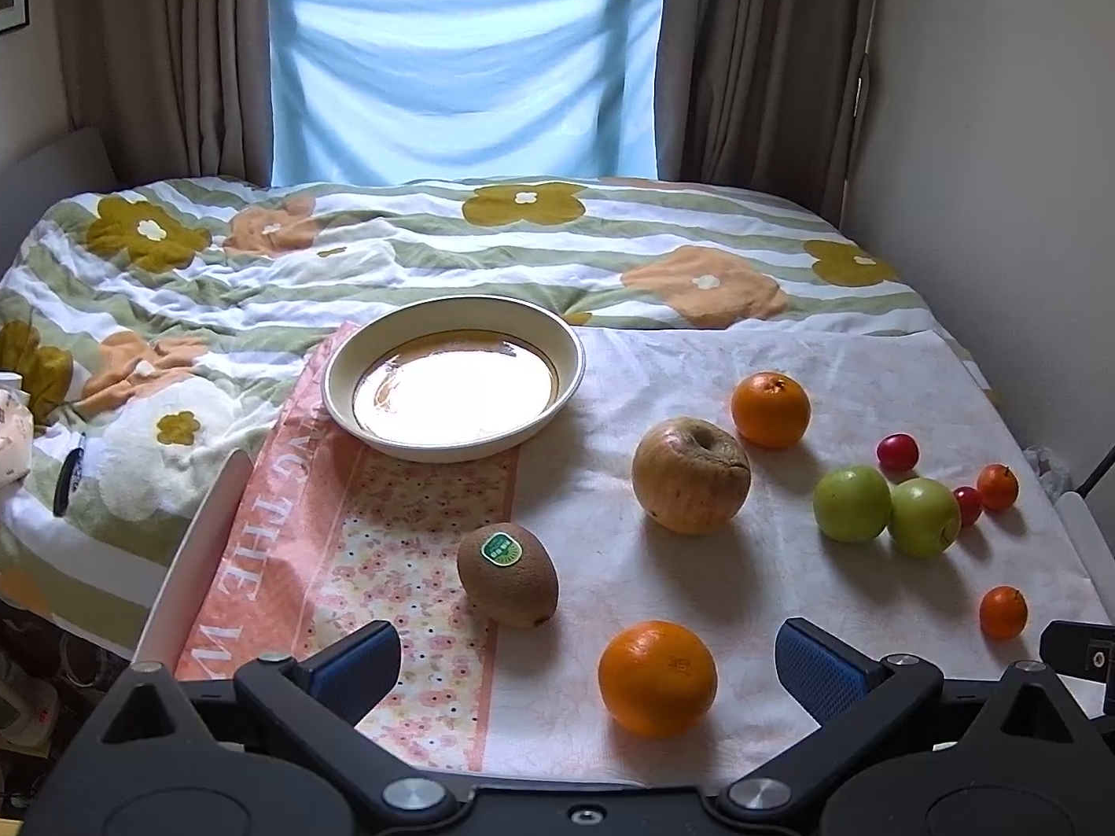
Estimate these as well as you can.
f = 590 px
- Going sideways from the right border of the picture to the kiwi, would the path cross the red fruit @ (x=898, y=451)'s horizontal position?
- Yes
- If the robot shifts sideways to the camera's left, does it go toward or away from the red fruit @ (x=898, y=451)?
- Away from
